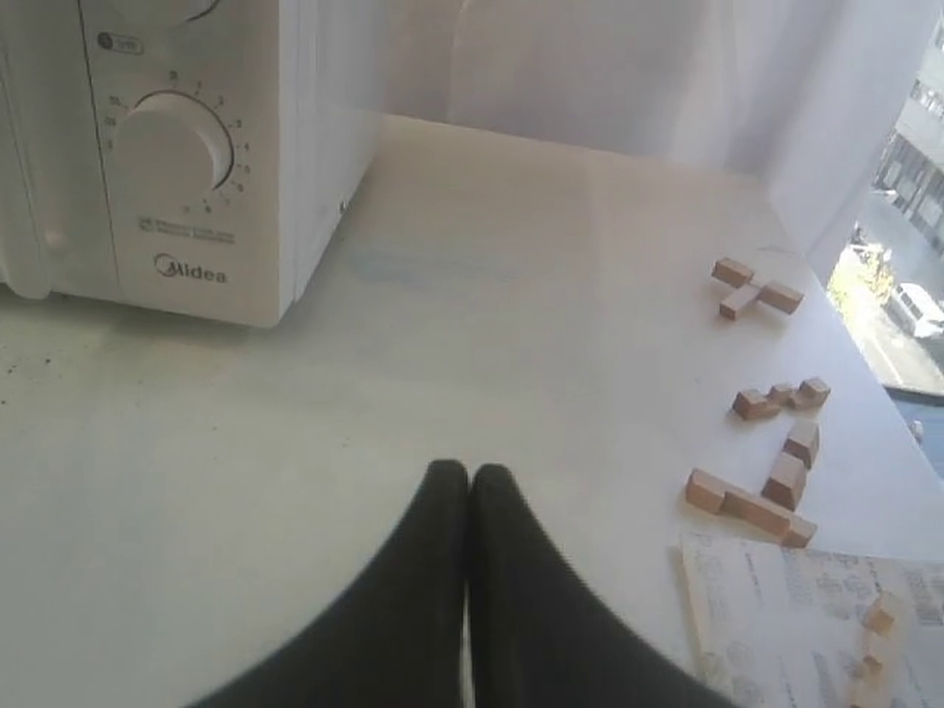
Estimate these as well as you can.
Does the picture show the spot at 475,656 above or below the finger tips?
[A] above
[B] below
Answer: B
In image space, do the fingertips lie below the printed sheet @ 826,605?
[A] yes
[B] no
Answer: B
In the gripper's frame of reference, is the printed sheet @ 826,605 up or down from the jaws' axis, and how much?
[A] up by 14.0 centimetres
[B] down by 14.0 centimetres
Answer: B
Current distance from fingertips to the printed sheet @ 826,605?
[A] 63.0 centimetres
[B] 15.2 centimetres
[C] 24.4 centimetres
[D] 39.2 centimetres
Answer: C
